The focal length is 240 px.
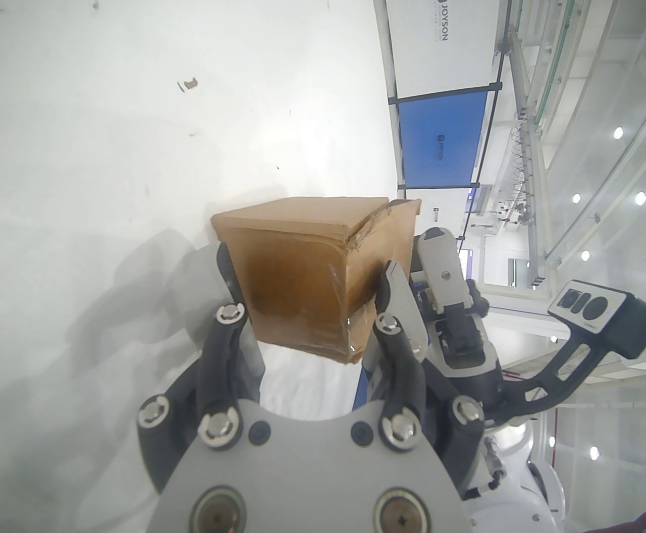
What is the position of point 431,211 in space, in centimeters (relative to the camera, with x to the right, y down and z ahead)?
(206.3, -95.4, 419.3)

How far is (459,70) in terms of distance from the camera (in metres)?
2.303

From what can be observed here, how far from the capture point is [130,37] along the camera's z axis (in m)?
0.085

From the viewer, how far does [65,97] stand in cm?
7.2

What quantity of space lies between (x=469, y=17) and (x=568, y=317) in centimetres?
306.2

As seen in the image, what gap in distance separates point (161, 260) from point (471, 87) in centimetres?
341.8

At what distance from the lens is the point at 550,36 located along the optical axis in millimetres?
3580

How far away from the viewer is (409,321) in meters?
0.095

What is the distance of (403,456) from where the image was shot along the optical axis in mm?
55

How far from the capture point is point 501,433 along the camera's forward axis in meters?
0.169

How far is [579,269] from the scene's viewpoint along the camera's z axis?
5025mm

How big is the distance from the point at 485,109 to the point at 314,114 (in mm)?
3417

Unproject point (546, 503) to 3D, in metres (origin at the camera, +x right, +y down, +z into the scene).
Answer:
(0.181, 0.184, 0.159)

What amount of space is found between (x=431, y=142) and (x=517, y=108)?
3.569m

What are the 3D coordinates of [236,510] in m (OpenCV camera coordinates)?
(-0.016, 0.051, 0.048)

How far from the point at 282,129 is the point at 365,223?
117mm

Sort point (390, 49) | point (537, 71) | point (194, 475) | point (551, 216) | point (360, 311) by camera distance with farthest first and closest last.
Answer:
point (551, 216), point (537, 71), point (390, 49), point (360, 311), point (194, 475)

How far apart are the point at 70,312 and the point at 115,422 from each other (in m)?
0.053

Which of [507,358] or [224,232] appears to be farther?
[507,358]

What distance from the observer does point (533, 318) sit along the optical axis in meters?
5.283

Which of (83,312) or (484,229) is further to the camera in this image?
(484,229)

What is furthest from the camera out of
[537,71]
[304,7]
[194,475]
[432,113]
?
[537,71]
